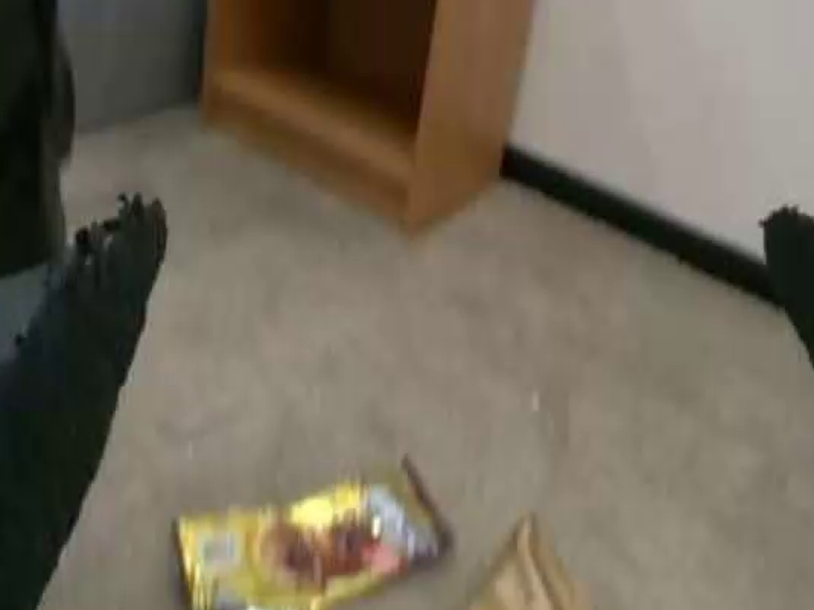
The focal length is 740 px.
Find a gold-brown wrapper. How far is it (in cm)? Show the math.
Location: (268, 568)
Opposite edges: (185, 587), (442, 521)
Size in pixels = sqrt((442 - 185)^2 + (587 - 521)^2) = 265 px
True size ≈ 20.0 cm
Depth = focal length * true size / size in pixels = 740 * 20.0 / 265 = 55.8 cm
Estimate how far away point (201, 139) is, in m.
1.122
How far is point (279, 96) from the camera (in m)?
1.145
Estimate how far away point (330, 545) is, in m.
0.559
